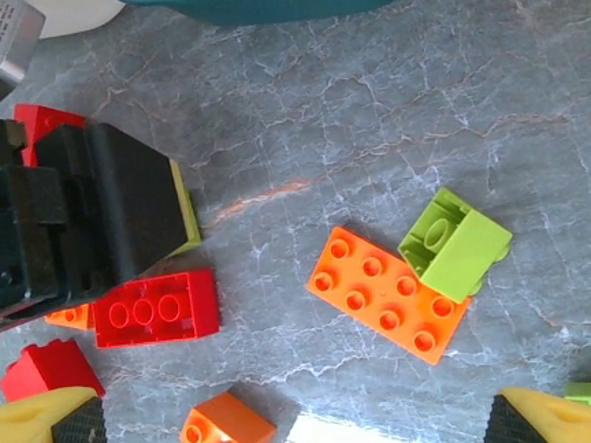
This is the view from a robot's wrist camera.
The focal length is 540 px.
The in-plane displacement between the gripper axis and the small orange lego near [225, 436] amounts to 3.0 centimetres to the left and 11.6 centimetres down.
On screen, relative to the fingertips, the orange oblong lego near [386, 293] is higher.
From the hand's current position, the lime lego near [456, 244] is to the right.
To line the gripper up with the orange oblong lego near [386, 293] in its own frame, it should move 3.8 centimetres to the right and 5.5 centimetres down.
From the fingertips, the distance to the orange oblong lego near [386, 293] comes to 13.3 centimetres.
